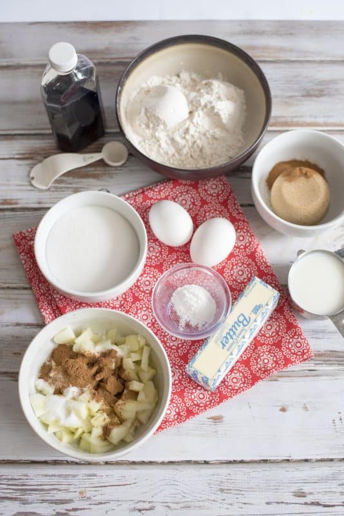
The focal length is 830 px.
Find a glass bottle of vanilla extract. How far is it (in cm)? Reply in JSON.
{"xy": [71, 99], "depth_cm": 85.9}
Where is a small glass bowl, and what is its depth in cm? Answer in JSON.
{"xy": [187, 279], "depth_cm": 88.0}
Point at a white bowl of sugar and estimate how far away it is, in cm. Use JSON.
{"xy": [91, 246], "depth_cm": 87.0}
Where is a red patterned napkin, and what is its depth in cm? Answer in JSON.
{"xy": [163, 257], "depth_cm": 88.7}
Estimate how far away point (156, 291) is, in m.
0.871
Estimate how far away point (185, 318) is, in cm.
85.5
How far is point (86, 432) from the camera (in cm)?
80.2
